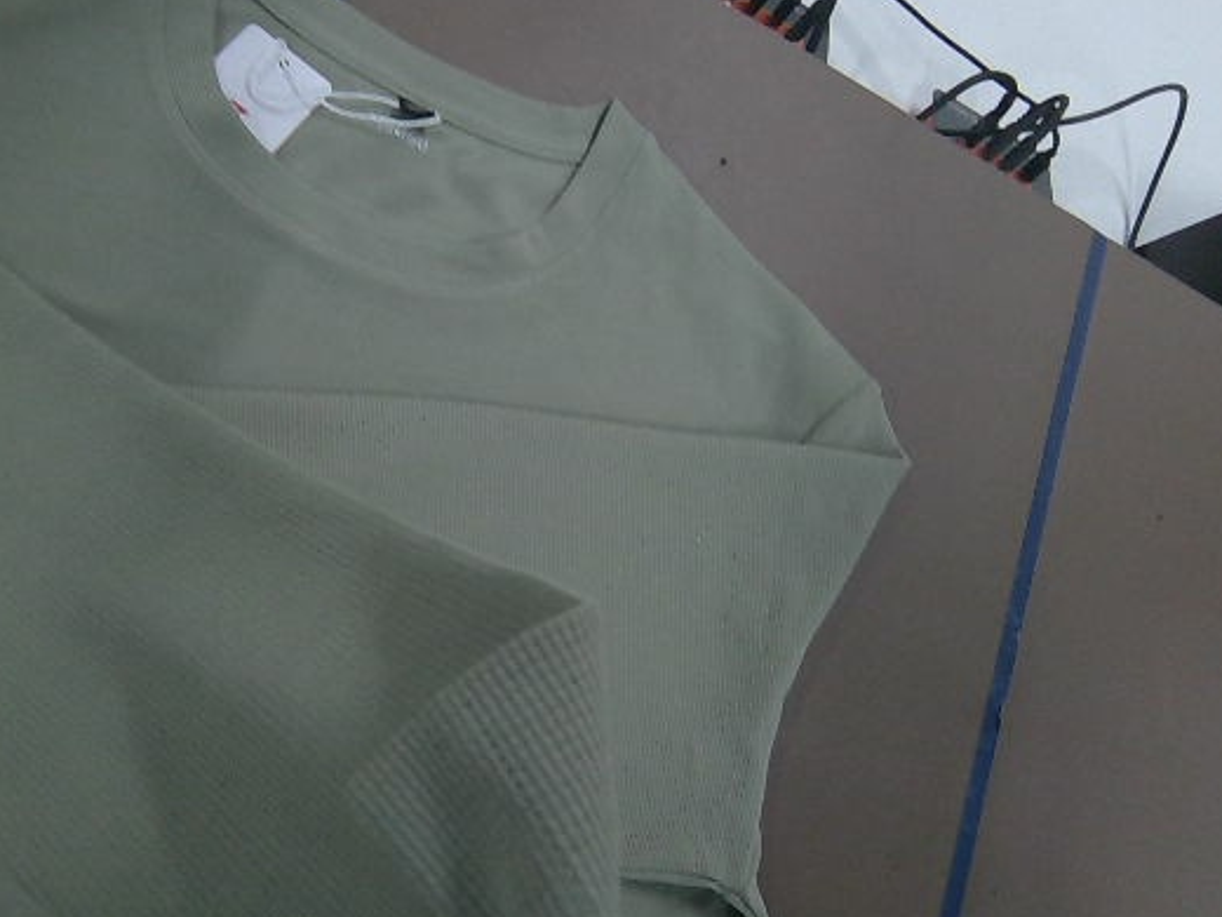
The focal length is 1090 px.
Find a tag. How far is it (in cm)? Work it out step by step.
Position in the image: (266, 83)
Endpoints: (226, 46), (304, 120)
Size in pixels = √((304 - 226)² + (120 - 46)²) = 108 px
True size ≈ 4.1 cm
Distance from the camera = focal length × true size / size in pixels = 1090 × 4.1 / 108 = 41.4 cm
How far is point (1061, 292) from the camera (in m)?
0.563
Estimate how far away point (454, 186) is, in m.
0.450
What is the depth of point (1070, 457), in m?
0.547
